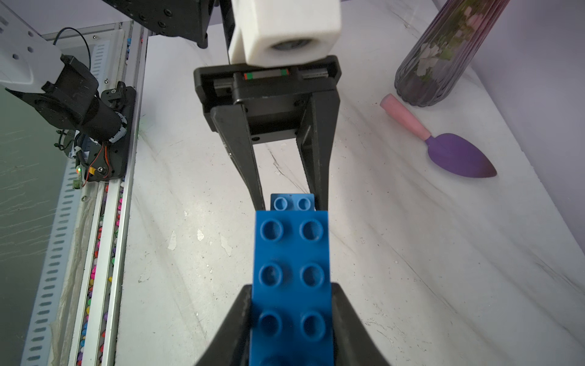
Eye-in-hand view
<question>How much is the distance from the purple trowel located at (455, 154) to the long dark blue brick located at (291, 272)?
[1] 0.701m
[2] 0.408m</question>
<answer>2</answer>
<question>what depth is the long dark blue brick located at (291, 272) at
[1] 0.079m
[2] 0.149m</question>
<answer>1</answer>
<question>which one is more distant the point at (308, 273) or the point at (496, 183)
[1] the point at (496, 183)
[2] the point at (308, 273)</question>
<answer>1</answer>
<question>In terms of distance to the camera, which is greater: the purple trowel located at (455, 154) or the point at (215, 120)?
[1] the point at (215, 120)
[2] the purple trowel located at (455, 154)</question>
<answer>2</answer>
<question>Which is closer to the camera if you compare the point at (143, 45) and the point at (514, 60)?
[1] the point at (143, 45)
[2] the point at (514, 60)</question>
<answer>2</answer>
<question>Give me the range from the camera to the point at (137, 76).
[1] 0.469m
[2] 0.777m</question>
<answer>1</answer>
